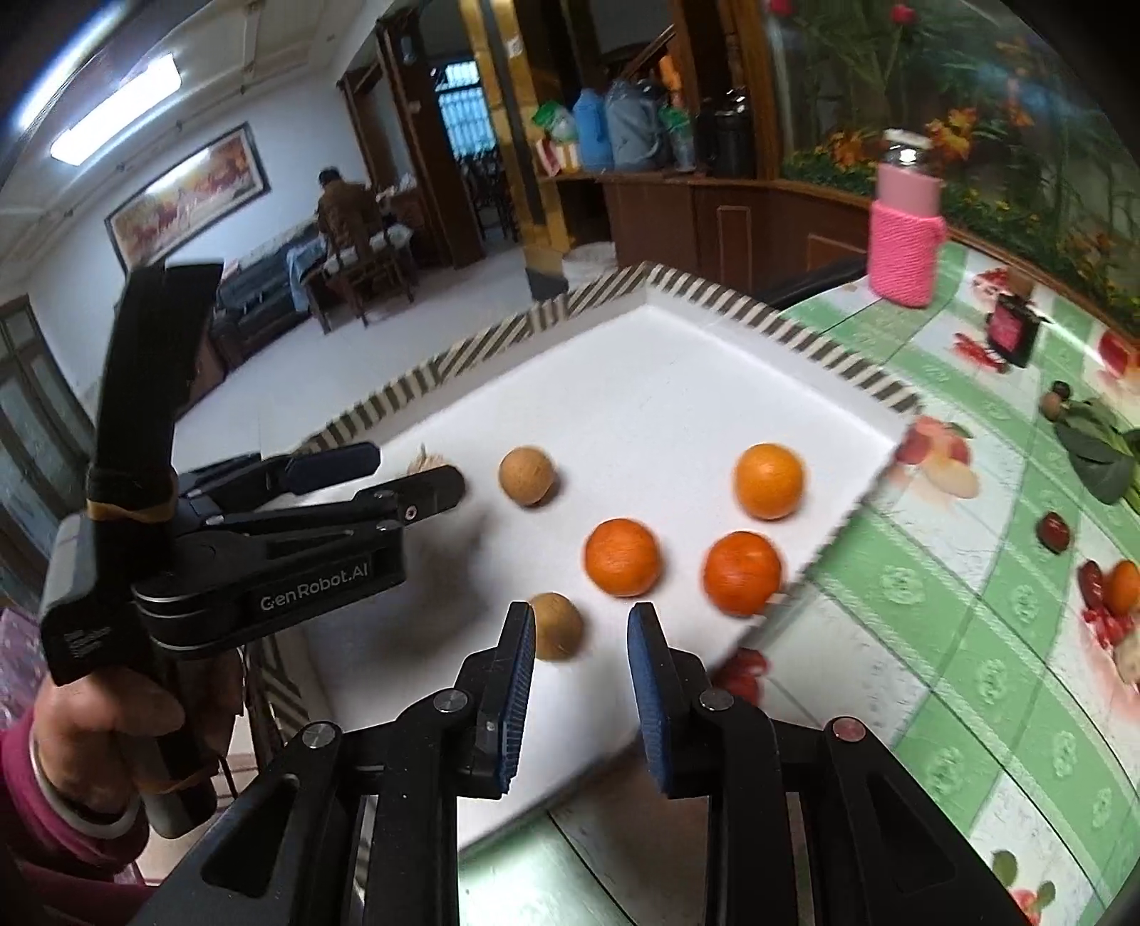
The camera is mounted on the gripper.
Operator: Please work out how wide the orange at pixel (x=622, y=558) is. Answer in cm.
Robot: 3.2 cm
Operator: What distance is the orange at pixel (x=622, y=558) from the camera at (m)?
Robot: 0.162 m
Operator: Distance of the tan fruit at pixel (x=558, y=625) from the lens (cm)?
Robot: 15.4 cm
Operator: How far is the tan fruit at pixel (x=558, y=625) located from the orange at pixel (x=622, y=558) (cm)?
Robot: 3.4 cm
